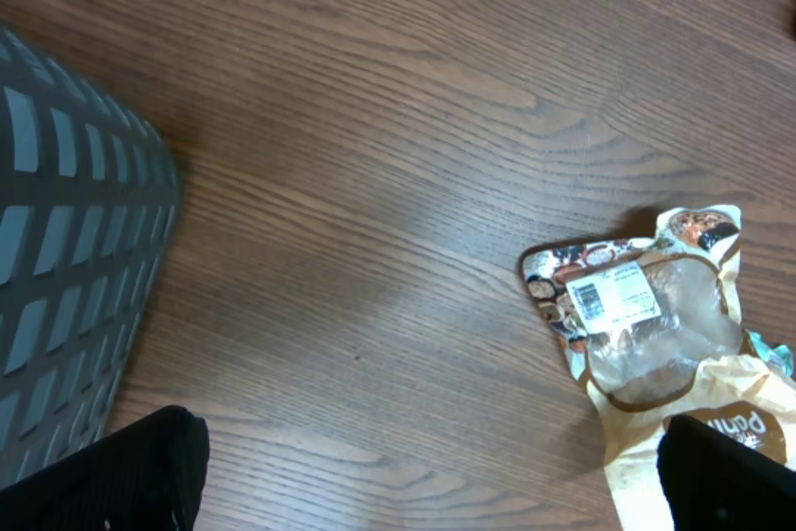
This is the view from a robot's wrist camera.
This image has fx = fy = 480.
7 centimeters forward along the gripper axis — would that still leave it short of the grey basket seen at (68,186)? Yes or no? Yes
how far up or down should you move the gripper, in its own frame, to line up on the grey basket? Up 2.6 centimeters
Determine the left-right offset of the grey basket from the fingertips. Left 12.4 centimeters
